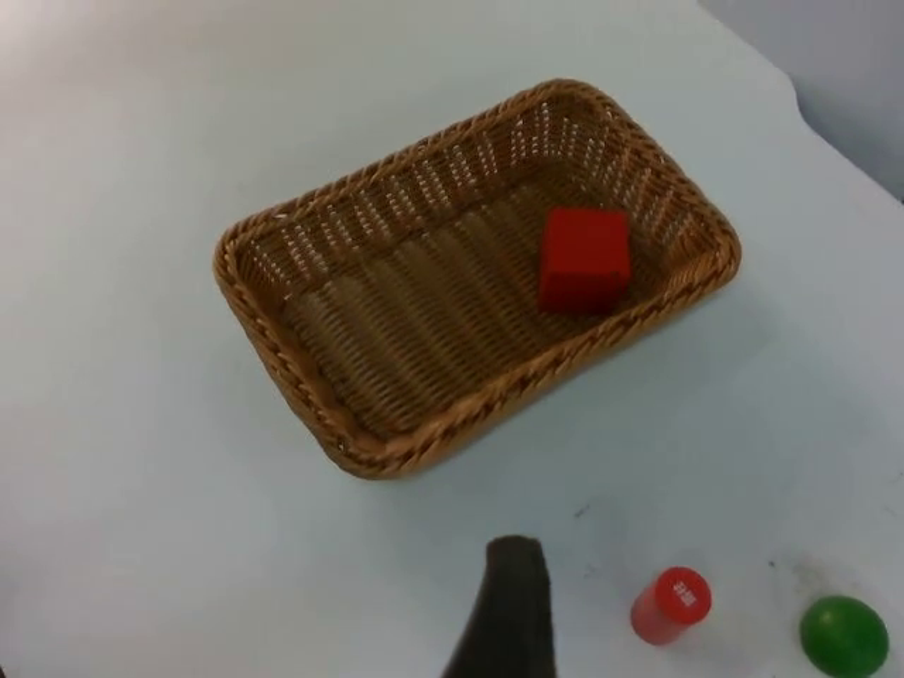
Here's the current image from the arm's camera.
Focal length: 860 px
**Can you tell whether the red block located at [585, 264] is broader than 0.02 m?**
yes

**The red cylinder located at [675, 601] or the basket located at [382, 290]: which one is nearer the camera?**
The red cylinder, I think.

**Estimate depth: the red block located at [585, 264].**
52.2 cm from the camera.

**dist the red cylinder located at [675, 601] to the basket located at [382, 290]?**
Roughly 26.9 cm in a straight line.

